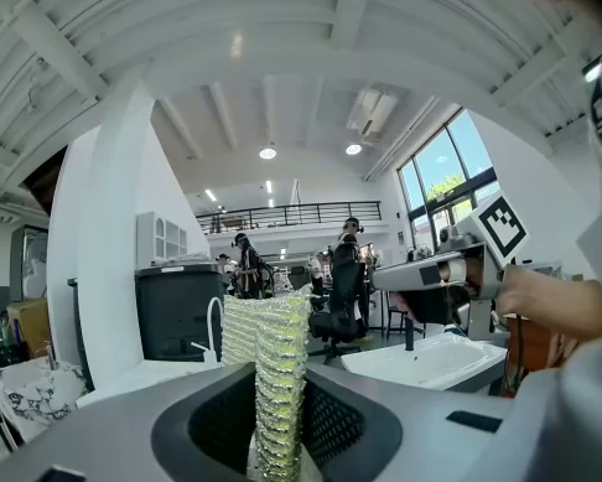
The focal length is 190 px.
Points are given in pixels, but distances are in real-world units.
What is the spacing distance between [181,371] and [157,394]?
0.913 m

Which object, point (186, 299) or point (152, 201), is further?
point (152, 201)

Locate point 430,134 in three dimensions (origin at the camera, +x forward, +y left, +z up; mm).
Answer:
(4304, -3425, 2886)

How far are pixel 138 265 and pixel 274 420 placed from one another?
97.51 inches

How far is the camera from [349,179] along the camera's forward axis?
6.815 metres

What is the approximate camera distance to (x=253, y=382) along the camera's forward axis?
0.082 m

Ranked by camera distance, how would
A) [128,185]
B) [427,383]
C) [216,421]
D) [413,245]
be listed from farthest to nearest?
1. [413,245]
2. [128,185]
3. [427,383]
4. [216,421]

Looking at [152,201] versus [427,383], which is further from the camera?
[152,201]

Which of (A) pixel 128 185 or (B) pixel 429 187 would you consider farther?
(B) pixel 429 187

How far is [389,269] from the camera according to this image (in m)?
0.202

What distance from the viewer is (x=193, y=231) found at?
3.355 meters

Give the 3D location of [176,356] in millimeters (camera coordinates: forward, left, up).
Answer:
(774, 690, -630)

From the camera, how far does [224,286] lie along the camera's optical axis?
1.064 meters

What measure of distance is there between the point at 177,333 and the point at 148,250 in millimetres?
1507

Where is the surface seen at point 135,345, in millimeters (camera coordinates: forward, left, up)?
(651, 860, -520)

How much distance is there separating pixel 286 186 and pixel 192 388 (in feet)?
21.725

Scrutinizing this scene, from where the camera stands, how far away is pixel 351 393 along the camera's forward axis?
0.061 m

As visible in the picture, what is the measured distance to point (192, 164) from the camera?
5639 millimetres

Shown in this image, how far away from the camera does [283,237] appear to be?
240.81 inches

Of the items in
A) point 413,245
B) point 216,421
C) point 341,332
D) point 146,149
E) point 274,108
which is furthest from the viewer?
point 413,245

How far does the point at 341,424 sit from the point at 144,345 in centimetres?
123.5

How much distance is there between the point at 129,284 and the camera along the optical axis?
0.721 metres

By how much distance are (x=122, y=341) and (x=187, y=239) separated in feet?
8.560
